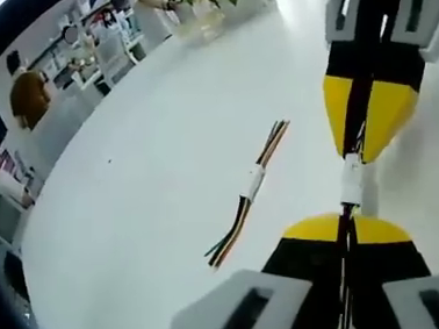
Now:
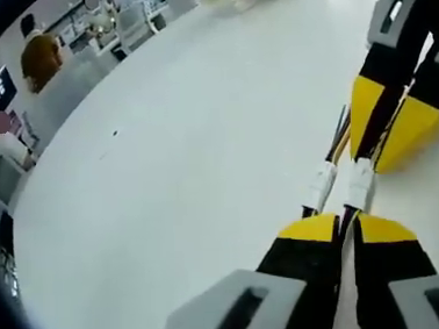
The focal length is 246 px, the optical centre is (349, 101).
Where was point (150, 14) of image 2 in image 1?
[128, 44]
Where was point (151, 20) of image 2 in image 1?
[130, 50]
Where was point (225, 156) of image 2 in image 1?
[196, 165]
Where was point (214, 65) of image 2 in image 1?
[187, 94]
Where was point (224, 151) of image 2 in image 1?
[195, 162]
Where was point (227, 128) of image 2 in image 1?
[197, 145]
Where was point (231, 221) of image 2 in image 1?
[200, 210]
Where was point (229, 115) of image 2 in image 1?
[198, 135]
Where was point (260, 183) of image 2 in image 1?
[219, 181]
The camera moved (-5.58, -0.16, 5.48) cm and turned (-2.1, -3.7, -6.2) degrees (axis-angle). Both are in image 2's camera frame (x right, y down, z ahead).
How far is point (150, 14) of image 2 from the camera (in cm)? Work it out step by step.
Same point in image 1: (128, 44)
Lens distortion: too large to triangulate
Estimated depth: about 205.0 cm
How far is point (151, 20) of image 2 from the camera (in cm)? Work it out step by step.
Same point in image 1: (130, 50)
Lens distortion: too large to triangulate
Estimated depth: about 204.8 cm
